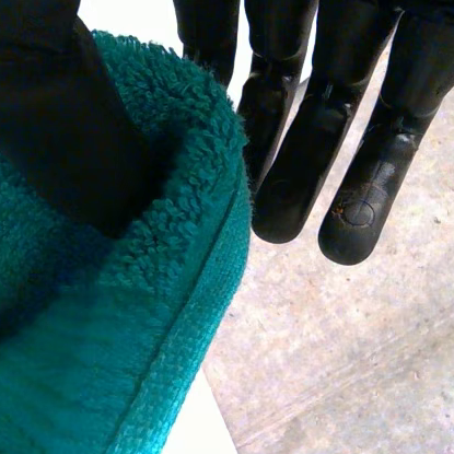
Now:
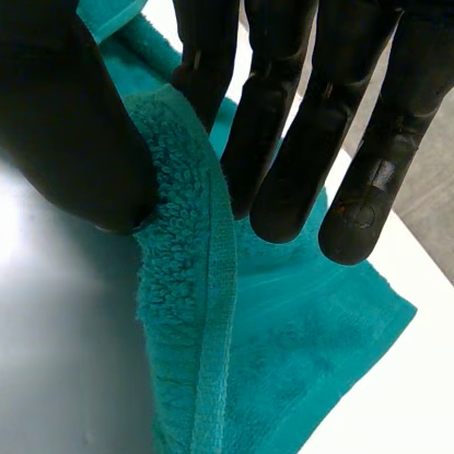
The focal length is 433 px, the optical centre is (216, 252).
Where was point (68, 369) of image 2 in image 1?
out of view
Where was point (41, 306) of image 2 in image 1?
out of view
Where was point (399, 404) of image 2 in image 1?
out of view
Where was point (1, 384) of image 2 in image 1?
out of view
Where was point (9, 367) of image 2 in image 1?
out of view
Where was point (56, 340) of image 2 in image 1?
out of view
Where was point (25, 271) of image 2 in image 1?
out of view
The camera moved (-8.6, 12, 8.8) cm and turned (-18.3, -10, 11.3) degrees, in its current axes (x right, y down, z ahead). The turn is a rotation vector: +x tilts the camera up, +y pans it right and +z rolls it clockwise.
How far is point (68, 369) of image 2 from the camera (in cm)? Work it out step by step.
Same point in image 1: out of view, so can't triangulate
Depth by eye ≈ 17.3 cm
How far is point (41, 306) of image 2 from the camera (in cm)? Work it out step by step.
Same point in image 1: out of view, so can't triangulate
Depth by eye ≈ 18.2 cm
